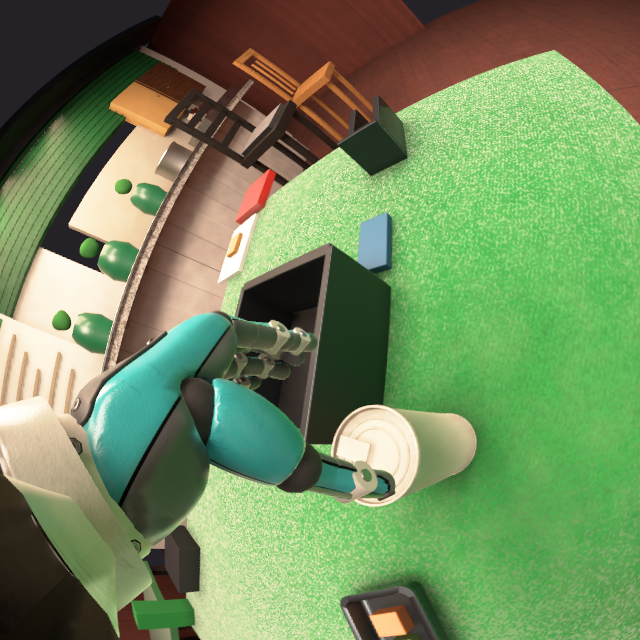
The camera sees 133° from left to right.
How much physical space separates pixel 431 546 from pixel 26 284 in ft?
8.444

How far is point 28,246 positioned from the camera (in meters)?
1.182

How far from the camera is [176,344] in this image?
60mm

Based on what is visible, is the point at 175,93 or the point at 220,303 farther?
the point at 175,93

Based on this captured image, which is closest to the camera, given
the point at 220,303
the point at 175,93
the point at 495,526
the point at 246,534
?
the point at 495,526

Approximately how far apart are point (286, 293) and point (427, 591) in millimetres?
408

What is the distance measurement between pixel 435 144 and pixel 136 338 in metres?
1.711

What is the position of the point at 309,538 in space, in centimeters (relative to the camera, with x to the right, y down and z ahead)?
(-1.4, 29.5, 29.1)

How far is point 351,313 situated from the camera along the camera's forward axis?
0.899 ft

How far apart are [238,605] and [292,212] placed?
34.82 inches

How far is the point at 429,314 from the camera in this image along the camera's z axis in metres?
0.288

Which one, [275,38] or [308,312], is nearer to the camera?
[308,312]

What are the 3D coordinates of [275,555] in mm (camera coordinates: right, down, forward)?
(-69, 368, 317)

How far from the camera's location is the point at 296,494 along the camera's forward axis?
33.6 cm

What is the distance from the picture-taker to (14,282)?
1.098m

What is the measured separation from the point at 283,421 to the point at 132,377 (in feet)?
0.114

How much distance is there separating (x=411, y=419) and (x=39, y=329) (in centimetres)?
240.3

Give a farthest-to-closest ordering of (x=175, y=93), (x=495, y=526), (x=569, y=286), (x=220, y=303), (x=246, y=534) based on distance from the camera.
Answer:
1. (x=175, y=93)
2. (x=220, y=303)
3. (x=246, y=534)
4. (x=569, y=286)
5. (x=495, y=526)

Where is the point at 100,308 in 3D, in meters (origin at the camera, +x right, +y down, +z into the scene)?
(-1.701, -0.089, 1.668)

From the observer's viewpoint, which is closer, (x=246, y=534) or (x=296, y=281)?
(x=296, y=281)

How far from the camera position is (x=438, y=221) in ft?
1.028

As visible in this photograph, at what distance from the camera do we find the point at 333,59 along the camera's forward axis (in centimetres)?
274.4

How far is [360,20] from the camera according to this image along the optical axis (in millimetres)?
2065
